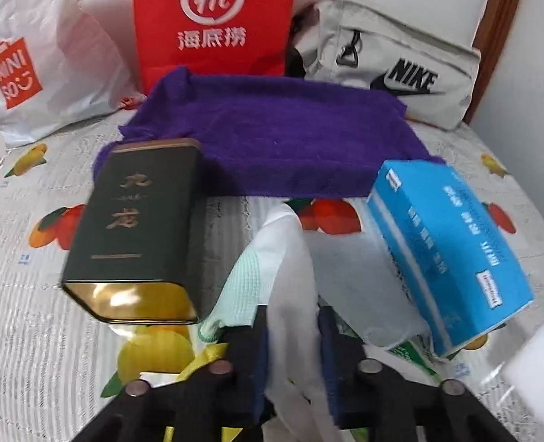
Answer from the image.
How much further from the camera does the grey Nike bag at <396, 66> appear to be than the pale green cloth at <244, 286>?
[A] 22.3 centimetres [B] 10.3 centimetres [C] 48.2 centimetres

A

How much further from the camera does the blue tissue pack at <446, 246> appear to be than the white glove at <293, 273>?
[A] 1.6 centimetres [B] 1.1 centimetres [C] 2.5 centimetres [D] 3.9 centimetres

D

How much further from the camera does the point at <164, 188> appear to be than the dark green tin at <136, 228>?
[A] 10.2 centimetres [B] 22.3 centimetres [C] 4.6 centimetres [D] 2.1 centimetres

D

